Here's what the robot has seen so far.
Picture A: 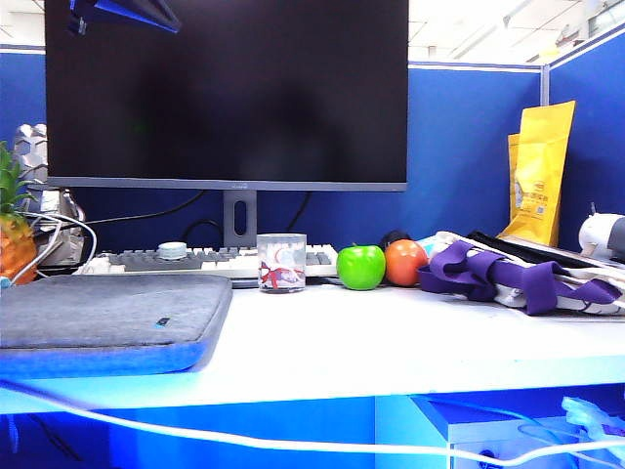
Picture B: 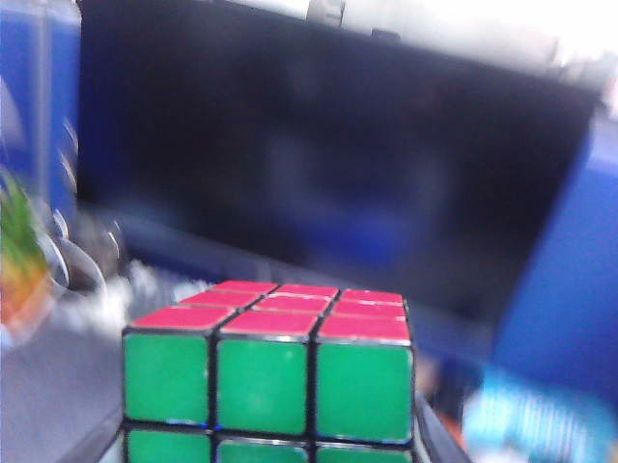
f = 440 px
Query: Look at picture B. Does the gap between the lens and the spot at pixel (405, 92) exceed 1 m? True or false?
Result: False
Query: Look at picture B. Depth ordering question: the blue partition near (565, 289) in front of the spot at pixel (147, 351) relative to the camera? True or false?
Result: False
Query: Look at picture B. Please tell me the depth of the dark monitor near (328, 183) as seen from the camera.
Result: 0.530 m
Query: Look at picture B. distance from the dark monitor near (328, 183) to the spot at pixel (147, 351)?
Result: 0.455 m
